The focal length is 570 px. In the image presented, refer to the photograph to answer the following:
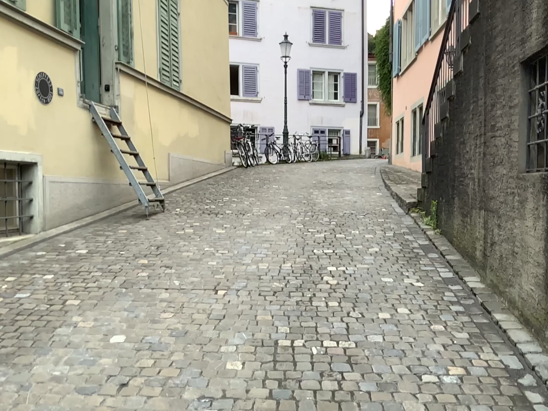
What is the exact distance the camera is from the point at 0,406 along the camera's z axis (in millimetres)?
2610

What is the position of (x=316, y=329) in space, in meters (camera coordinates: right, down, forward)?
(0.27, 0.78, 3.57)

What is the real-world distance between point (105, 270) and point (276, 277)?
1428 mm

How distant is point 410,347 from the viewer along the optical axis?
3321 millimetres

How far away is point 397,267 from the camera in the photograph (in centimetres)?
492

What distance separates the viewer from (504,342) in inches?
133

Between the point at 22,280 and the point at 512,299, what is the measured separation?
359cm

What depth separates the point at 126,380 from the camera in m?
2.89

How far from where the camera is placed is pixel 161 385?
2.84 meters

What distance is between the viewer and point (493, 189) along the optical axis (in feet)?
13.9

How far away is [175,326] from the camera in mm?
3593

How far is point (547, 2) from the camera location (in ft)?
10.6

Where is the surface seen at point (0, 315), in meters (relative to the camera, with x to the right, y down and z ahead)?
(-1.77, 0.71, 3.72)

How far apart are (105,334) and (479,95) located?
3.40 metres

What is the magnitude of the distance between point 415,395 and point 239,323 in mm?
1281

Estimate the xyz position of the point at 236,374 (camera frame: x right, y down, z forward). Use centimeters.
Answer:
(-20, 88, 297)
